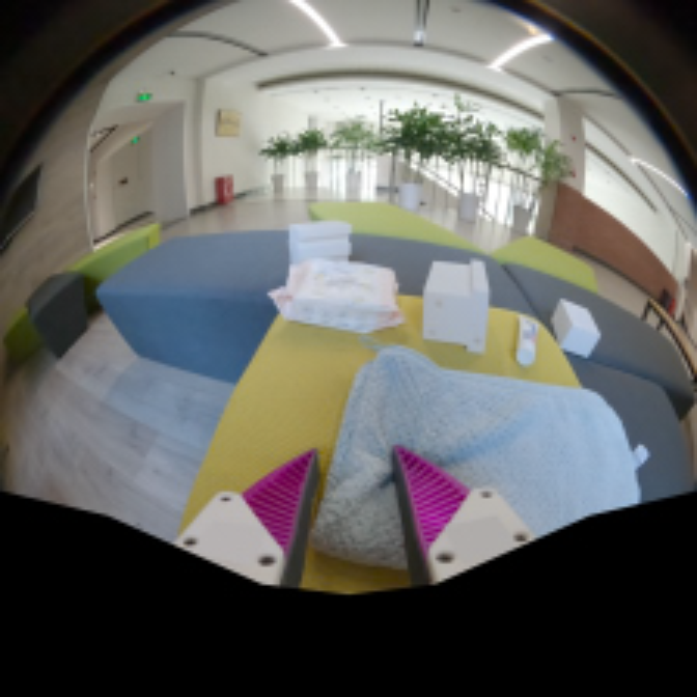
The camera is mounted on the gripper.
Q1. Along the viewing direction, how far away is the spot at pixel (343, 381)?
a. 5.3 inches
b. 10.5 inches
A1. b

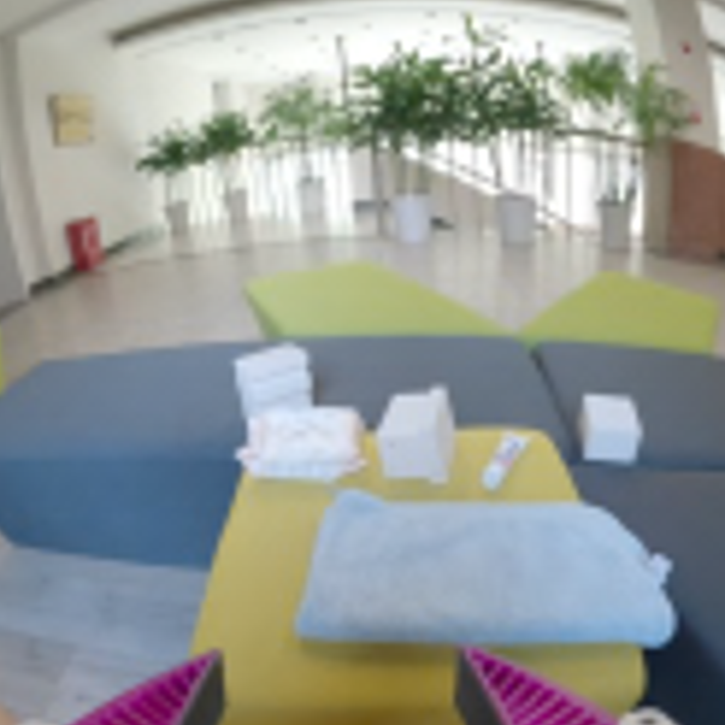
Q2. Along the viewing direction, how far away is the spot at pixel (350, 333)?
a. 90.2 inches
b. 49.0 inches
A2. b

